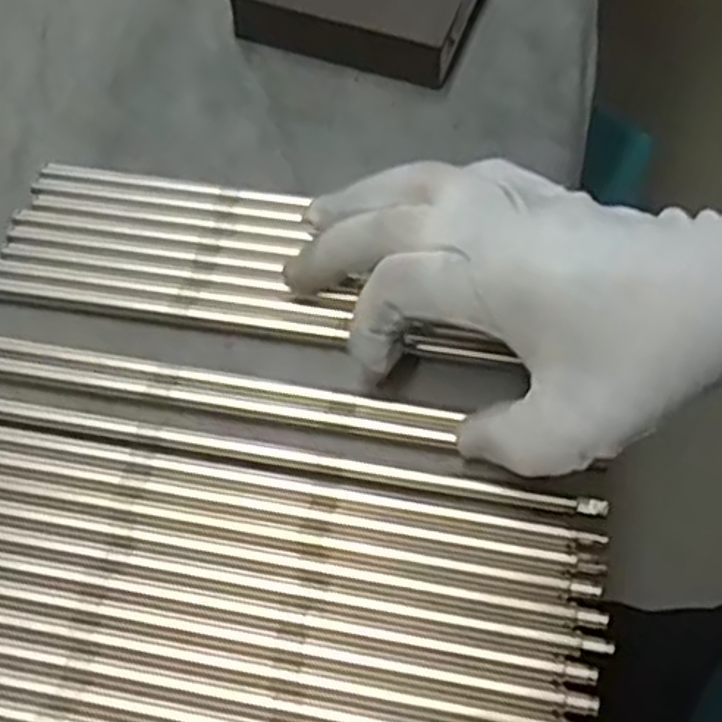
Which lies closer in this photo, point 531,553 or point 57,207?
point 531,553

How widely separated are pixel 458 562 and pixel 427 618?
0.75 inches

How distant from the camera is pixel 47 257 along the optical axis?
0.334 meters

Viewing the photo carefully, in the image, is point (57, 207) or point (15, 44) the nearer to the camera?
point (57, 207)

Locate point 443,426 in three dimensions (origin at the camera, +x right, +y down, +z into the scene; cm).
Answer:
(2.8, 2.2, 29.3)

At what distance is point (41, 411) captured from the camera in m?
0.302

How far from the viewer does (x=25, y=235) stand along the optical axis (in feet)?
1.114

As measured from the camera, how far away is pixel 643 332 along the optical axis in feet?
0.794

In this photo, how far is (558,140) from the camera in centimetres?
36.4

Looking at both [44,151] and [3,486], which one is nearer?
[3,486]

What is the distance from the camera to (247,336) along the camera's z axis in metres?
0.316

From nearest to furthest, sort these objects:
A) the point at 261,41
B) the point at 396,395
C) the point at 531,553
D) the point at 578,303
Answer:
the point at 578,303 → the point at 531,553 → the point at 396,395 → the point at 261,41

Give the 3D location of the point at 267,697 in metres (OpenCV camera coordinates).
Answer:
(-0.026, 0.095, 0.254)

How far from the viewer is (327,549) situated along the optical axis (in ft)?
0.896

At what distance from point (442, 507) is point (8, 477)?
14.1 cm

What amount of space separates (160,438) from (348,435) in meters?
0.062

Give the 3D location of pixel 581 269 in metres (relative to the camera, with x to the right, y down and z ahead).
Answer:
(0.063, -0.026, 0.247)

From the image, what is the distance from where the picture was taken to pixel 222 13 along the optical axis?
39.9cm

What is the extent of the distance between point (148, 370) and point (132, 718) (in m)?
0.111

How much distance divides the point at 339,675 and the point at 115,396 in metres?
0.120

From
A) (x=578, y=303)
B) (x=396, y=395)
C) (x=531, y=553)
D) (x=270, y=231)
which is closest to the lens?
(x=578, y=303)

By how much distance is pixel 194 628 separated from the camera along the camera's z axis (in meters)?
0.264

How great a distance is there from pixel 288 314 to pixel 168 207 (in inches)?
2.75
